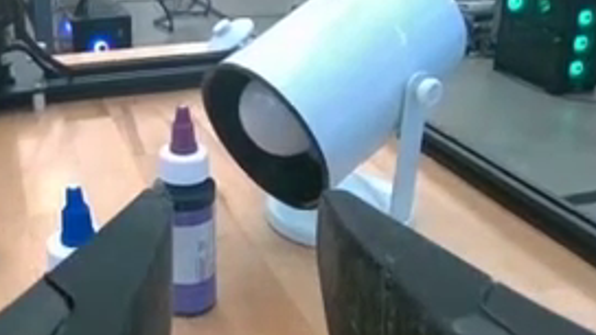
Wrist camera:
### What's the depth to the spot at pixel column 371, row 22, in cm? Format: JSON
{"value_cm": 44.2}

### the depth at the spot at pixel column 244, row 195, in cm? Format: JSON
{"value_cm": 53.6}

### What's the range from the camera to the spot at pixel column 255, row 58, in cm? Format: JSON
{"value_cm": 42.1}

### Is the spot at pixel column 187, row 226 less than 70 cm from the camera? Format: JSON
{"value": true}

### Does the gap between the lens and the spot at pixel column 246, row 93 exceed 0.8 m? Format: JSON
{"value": false}

